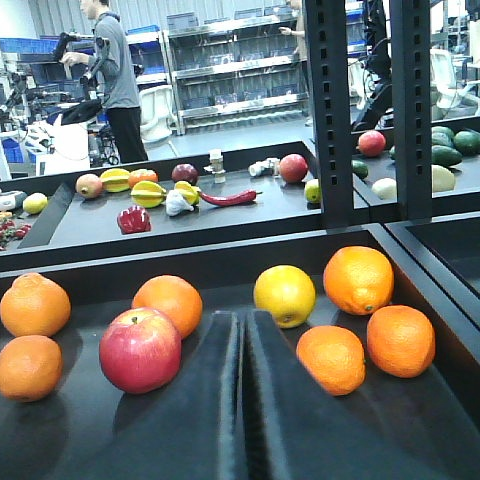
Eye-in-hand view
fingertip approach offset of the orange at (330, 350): 33.5 centimetres.
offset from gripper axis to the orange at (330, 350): Right by 9.1 centimetres / down by 23.8 centimetres.
